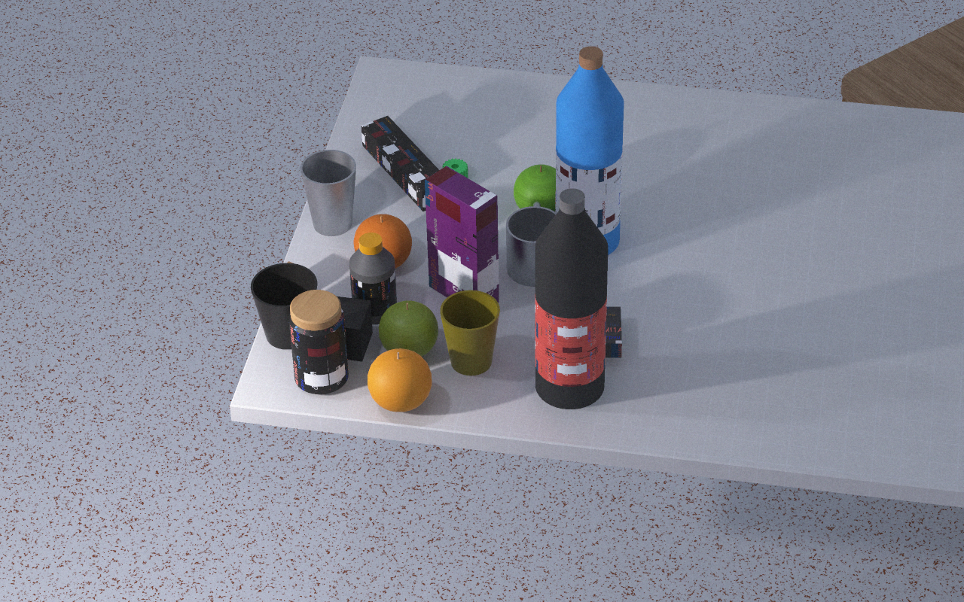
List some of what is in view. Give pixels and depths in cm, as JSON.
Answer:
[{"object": "bottle", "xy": [591, 143], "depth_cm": 296.4}]

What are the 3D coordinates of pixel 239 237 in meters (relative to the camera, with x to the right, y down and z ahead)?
(-0.435, -0.114, 4.116)

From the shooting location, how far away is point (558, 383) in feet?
9.372

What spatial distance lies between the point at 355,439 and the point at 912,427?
1154 mm

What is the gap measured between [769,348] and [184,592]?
1055 mm

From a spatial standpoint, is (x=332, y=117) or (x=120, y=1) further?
(x=120, y=1)

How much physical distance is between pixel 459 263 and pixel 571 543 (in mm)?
735

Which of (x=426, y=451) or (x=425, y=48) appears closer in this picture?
(x=426, y=451)

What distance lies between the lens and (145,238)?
4118mm

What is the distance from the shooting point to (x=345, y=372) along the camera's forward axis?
9.536 feet

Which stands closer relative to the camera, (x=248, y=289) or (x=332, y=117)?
(x=248, y=289)

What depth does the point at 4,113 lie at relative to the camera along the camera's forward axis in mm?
4403

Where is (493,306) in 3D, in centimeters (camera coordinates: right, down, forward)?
(1.5, 0.7, 290.9)

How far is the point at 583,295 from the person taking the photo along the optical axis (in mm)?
2757

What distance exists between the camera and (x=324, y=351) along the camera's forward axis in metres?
2.854

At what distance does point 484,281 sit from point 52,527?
0.991 m

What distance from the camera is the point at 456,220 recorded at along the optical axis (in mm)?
2935

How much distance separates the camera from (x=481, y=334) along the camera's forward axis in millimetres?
2874
